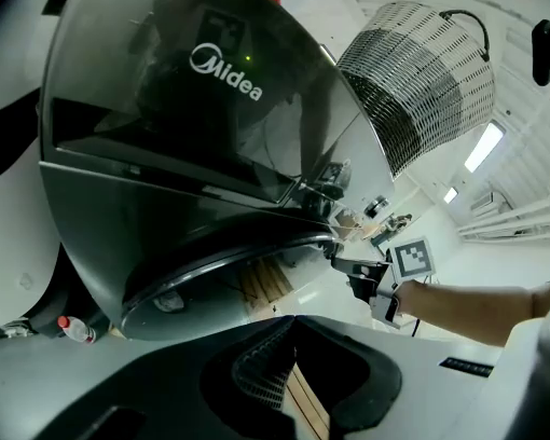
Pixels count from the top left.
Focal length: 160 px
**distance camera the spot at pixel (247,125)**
roughly 4.0 inches

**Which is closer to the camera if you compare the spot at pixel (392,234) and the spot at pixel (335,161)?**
the spot at pixel (335,161)

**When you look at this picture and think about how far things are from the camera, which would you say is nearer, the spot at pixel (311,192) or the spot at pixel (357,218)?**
the spot at pixel (311,192)

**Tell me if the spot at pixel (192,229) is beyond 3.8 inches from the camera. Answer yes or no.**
yes

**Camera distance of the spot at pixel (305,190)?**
roughly 6.8 inches

